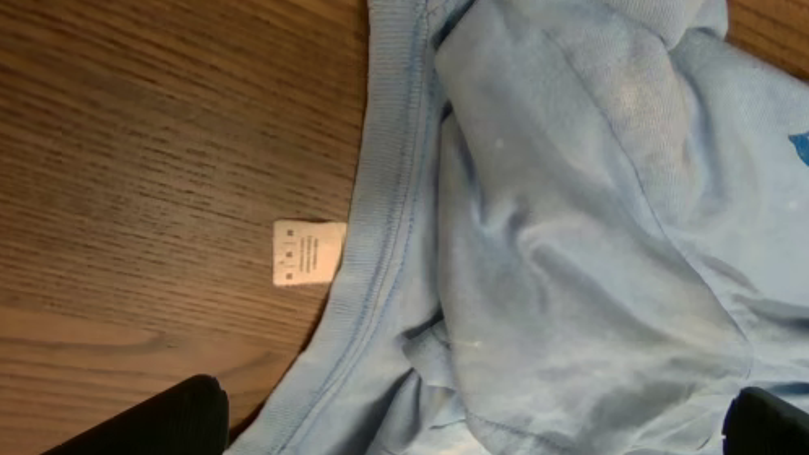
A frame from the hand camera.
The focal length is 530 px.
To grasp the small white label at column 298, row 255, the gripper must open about 0.02 meters.
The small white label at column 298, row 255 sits 0.19 meters from the camera.
